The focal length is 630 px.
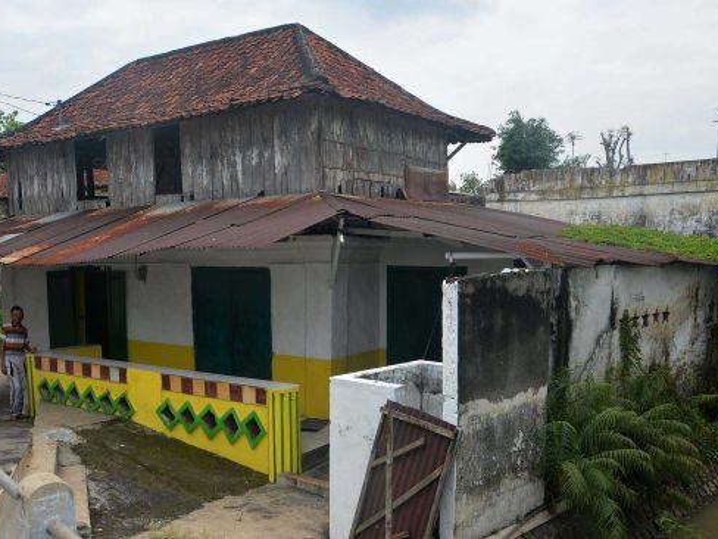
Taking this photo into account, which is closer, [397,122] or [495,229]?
[495,229]

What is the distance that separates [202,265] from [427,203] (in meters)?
3.75

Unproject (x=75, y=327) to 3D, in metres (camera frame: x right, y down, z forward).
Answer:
(-5.54, 1.13, 12.20)

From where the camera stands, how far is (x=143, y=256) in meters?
10.5

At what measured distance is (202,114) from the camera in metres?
9.12

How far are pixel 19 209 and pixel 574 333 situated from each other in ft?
36.9

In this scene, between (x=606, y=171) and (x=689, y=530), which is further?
(x=606, y=171)

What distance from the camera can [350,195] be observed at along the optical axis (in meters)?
9.31

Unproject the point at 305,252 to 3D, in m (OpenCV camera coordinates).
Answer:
(-0.72, -0.23, 8.43)

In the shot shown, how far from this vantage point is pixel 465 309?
5.04m

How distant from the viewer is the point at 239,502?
19.8 feet

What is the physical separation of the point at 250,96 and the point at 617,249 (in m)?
5.24

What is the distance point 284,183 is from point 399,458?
5.08 m

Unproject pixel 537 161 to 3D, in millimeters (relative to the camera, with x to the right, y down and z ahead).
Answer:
(6232, -3776, 22083)

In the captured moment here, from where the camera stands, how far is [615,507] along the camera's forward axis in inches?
225

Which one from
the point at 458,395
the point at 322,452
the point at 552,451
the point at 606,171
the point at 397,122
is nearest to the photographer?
the point at 458,395

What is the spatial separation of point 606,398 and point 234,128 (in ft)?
20.9

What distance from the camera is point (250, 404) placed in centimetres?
682

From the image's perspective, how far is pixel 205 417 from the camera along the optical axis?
24.2 ft

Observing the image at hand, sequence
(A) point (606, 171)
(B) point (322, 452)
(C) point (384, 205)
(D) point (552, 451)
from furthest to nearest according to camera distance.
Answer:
(A) point (606, 171) > (C) point (384, 205) > (B) point (322, 452) > (D) point (552, 451)

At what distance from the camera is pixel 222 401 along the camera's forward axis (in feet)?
23.3

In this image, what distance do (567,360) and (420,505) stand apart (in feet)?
7.99

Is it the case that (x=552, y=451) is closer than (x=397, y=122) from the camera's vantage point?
Yes
